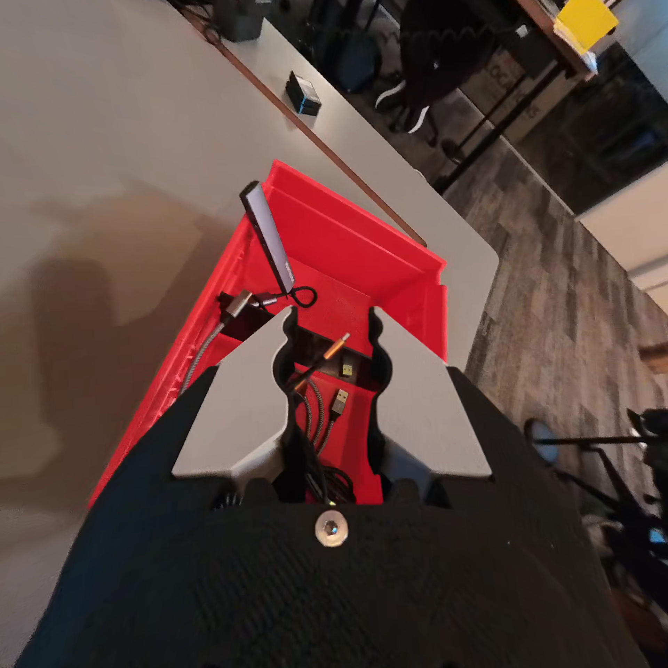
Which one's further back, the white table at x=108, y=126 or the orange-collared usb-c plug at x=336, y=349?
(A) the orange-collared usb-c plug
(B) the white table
(B) the white table
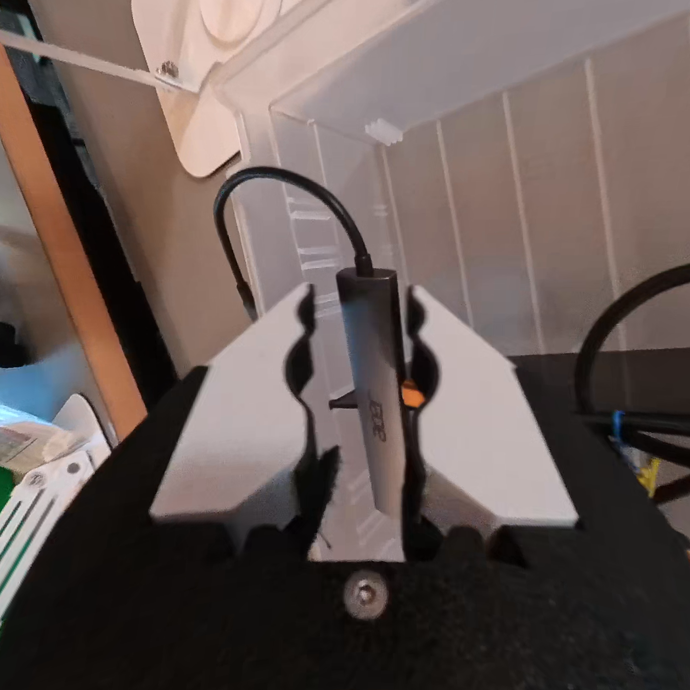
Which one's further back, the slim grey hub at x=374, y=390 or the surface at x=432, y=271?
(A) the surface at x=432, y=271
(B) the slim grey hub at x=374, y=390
(A) the surface at x=432, y=271
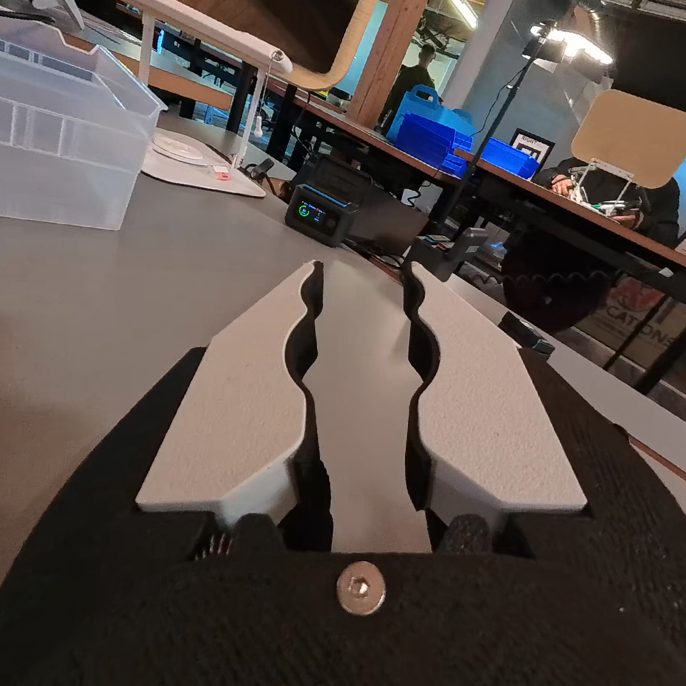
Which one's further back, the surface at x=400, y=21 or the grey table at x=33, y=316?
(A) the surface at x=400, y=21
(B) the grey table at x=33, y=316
(A) the surface at x=400, y=21
